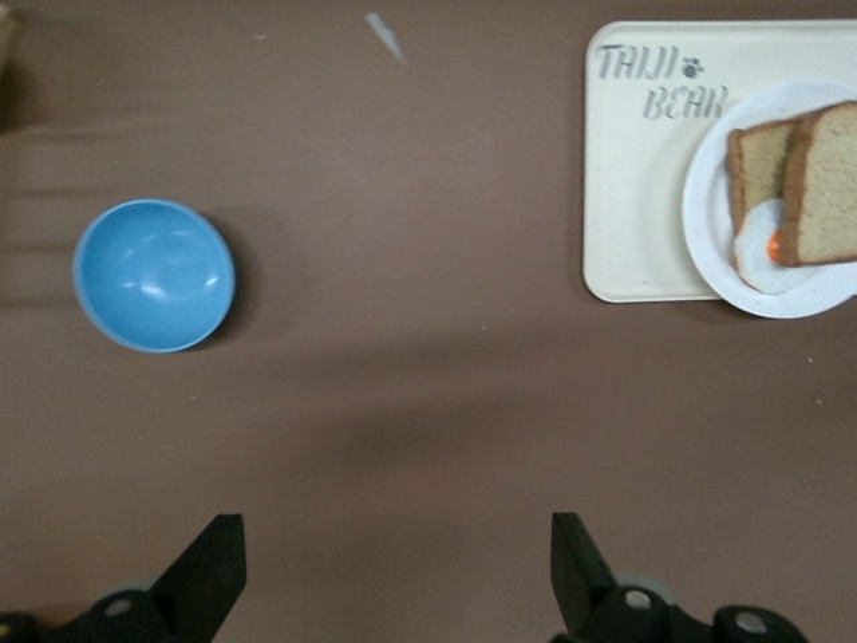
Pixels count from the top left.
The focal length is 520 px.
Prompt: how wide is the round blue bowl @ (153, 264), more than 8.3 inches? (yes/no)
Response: No

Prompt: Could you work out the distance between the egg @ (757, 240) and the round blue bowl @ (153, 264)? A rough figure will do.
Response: ~23 inches

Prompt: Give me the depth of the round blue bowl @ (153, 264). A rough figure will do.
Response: ~19 inches

